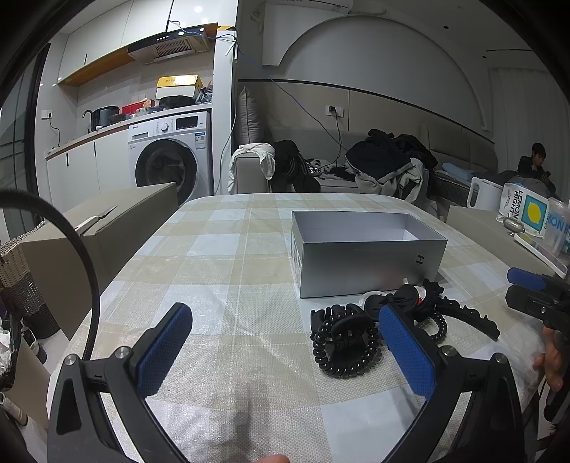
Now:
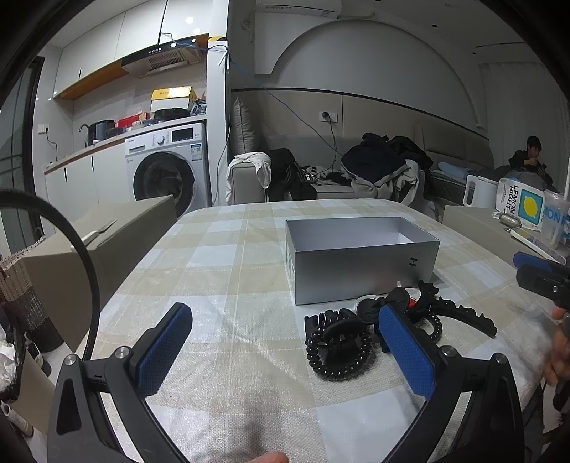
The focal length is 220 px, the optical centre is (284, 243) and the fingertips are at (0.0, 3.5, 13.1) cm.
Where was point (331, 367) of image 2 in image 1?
[336, 364]
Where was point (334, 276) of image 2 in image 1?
[342, 269]
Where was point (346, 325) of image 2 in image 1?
[354, 321]
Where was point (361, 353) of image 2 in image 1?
[368, 350]
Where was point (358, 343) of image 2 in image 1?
[365, 339]
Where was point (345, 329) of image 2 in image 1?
[352, 325]
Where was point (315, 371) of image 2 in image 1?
[320, 367]
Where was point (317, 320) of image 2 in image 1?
[324, 314]
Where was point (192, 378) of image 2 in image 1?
[191, 371]
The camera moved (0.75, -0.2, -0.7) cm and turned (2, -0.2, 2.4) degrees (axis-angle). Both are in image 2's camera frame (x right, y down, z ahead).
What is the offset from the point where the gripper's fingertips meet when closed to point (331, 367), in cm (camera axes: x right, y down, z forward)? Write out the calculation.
In image 1: (336, 364)
Lens distortion: too large to triangulate
Depth by eye ≈ 14.4 cm
Right of the camera ≈ 3.5 cm
Down from the camera ≈ 9.4 cm
Offset = (right, down, depth) − fingertips = (3.5, 9.4, 14.4) − (0.0, 3.5, 13.1) = (3.5, 5.9, 1.3) cm
Between the fingers? no
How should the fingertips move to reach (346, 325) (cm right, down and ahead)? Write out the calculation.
In image 1: (354, 321)
Lens distortion: too large to triangulate
Depth by eye ≈ 15.0 cm
Right of the camera ≈ 4.6 cm
Down from the camera ≈ 6.1 cm
Offset = (right, down, depth) − fingertips = (4.6, 6.1, 15.0) − (0.0, 3.5, 13.1) = (4.6, 2.6, 1.9) cm
Between the fingers? no
